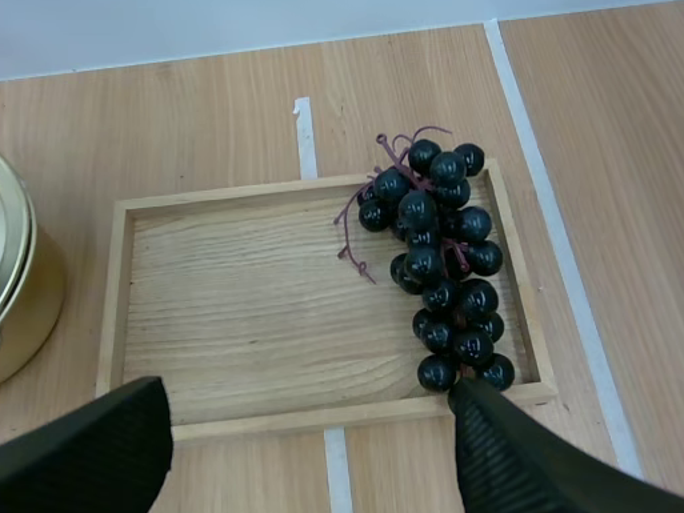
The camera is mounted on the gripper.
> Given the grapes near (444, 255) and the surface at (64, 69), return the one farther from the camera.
The surface at (64, 69).
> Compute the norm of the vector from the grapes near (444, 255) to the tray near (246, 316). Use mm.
130 millimeters.
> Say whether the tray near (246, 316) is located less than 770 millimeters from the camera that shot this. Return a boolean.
True
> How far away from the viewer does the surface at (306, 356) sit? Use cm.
31.6 centimeters.
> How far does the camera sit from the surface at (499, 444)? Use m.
0.087 meters.
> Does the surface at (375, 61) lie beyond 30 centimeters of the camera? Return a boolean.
True
